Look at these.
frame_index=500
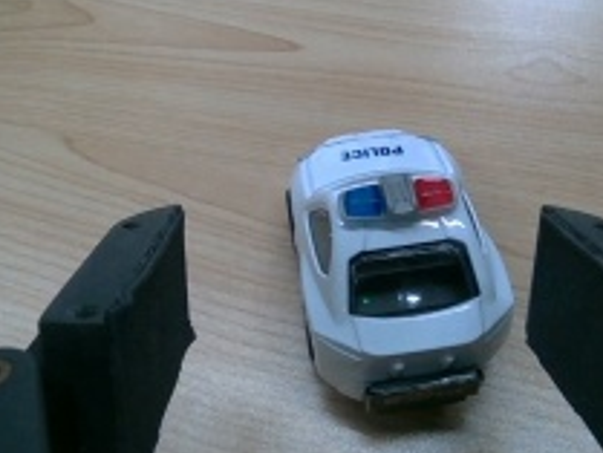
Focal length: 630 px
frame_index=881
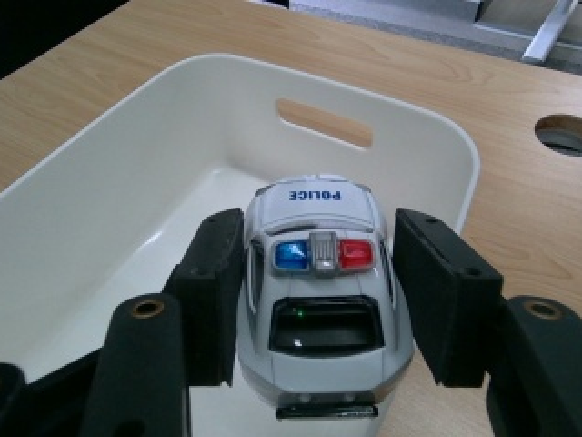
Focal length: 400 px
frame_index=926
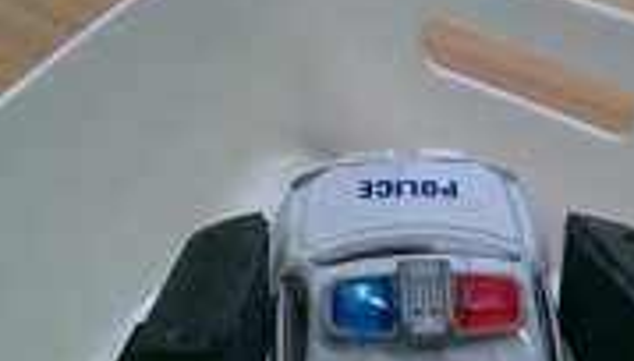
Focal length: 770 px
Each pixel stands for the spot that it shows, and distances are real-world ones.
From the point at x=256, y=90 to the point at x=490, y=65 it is 0.108 m.
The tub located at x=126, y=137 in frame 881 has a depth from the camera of 0.246 m.
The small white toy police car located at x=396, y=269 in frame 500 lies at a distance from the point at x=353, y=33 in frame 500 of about 0.105 m.
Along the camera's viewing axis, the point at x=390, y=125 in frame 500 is 0.174 m out.
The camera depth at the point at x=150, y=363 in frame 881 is 0.055 m.
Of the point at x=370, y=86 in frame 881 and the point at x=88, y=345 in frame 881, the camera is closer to the point at x=88, y=345 in frame 881.
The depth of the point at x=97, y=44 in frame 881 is 0.474 m.
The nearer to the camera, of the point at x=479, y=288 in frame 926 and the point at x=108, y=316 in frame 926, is the point at x=479, y=288 in frame 926.
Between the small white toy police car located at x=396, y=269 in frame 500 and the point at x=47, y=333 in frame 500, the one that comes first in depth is the point at x=47, y=333 in frame 500.
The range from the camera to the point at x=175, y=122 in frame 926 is 0.256 m.
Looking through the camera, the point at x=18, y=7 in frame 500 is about 0.215 m away.
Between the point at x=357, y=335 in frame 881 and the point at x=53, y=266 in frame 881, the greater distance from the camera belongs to the point at x=53, y=266 in frame 881.
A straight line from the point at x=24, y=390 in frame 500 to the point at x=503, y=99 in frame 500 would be 0.150 m long.
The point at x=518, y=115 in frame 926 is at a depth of 0.240 m.
